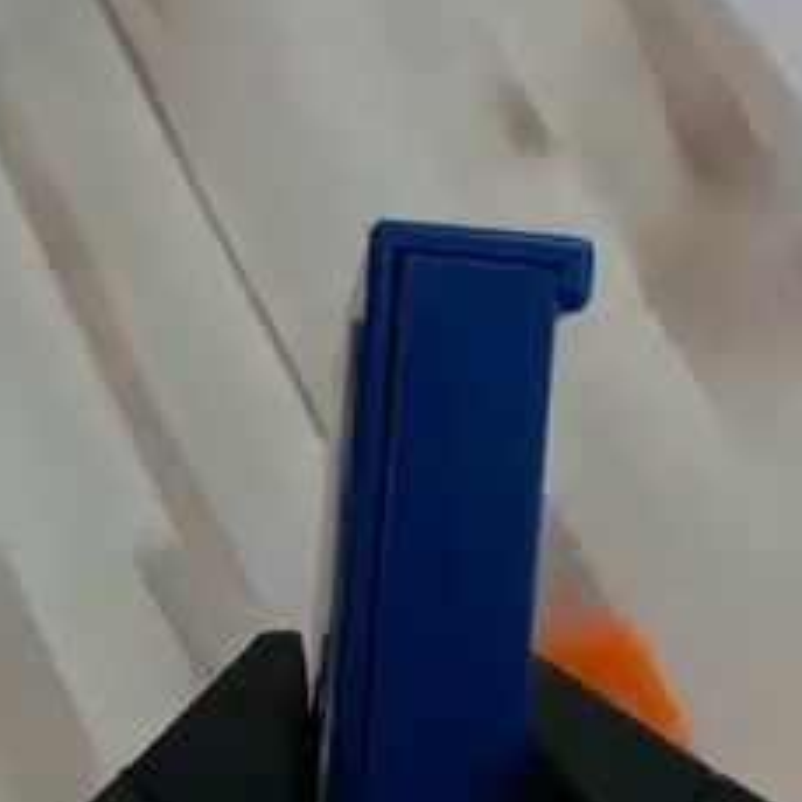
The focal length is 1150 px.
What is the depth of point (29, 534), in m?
0.30
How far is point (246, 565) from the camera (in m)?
0.29
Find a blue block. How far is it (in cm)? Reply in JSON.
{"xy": [467, 285], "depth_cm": 8.7}
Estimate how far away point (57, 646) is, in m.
0.30
